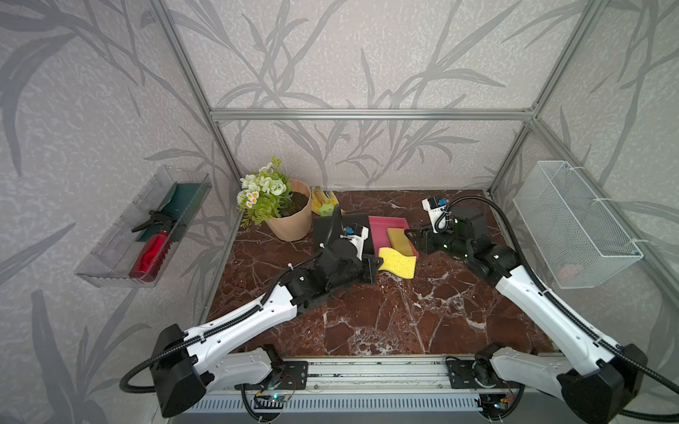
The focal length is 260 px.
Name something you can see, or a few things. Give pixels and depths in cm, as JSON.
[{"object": "green white artificial flowers", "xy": [262, 194], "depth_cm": 81.3}, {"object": "white wire mesh basket", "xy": [588, 250], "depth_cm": 61.9}, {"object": "dark green trowel", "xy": [184, 197], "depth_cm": 76.0}]
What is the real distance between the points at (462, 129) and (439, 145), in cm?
10.4
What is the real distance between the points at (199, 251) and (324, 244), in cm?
64.7
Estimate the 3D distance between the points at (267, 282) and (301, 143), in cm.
56.8
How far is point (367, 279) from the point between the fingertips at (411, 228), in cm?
21.5
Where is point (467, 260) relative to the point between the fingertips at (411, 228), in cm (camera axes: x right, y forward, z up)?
7.7, -20.0, -5.6
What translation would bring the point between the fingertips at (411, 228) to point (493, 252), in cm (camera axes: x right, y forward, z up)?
12.3, -21.4, -3.6
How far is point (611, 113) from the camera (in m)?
0.70
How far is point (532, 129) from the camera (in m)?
0.97
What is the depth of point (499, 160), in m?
1.14
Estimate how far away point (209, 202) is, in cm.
100.2
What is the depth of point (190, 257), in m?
0.89
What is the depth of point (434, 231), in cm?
65.3
